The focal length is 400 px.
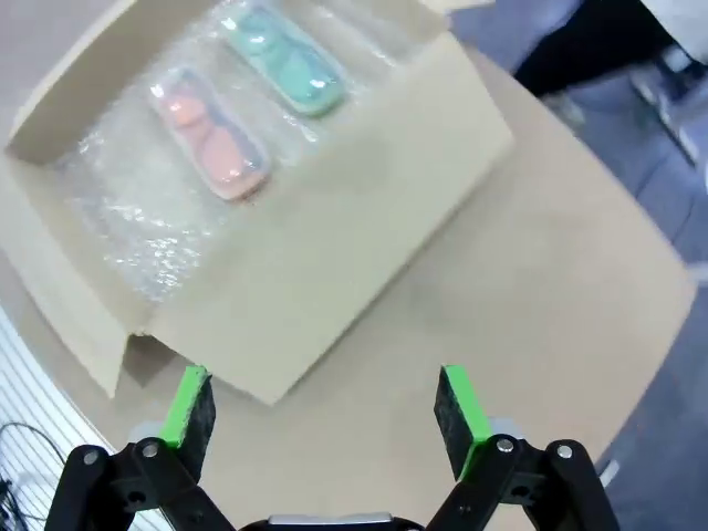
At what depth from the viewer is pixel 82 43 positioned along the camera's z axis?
0.284m

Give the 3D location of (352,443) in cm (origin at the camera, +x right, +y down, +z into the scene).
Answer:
(-0.2, 16.3, 36.3)

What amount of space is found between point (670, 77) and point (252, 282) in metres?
1.910

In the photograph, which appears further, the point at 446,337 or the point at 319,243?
the point at 446,337

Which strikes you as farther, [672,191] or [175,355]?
[672,191]

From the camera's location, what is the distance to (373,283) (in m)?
0.336

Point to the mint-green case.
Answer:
(281, 63)

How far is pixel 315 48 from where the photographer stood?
0.361 meters

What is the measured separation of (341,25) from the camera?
1.228ft

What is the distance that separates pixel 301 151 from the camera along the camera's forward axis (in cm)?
36.8

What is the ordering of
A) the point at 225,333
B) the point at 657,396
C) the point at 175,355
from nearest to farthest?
the point at 225,333 → the point at 175,355 → the point at 657,396

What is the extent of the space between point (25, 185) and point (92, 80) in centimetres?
12.8

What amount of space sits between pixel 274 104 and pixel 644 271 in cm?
44.7

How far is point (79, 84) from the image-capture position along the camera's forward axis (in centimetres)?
30.4

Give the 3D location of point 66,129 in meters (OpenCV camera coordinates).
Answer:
(-0.308, -0.153, 0.331)

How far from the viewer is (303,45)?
354mm

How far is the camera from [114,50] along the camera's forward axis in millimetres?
311

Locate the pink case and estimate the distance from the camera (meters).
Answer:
(208, 134), 0.368 meters

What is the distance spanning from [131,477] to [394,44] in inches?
16.12
